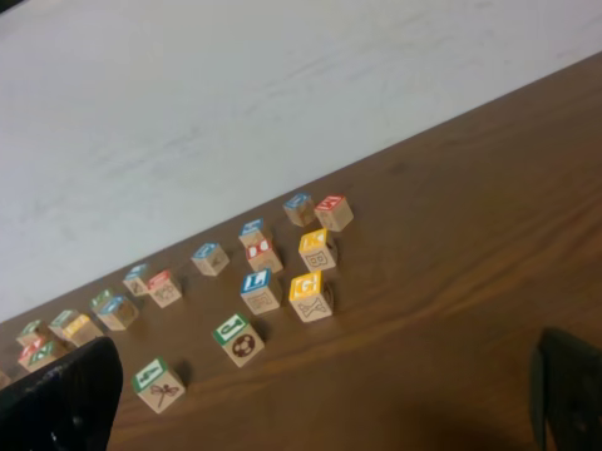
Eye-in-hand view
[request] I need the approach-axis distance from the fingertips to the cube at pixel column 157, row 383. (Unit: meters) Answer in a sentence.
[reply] Projected onto the approach axis, the distance from the fingertips to the cube at pixel column 157, row 383 comes to 0.187m.
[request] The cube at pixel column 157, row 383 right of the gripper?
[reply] No
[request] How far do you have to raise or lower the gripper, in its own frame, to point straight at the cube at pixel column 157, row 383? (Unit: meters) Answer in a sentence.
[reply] The tool-frame vertical offset from the gripper line to the cube at pixel column 157, row 383 comes out to 0.200m down.
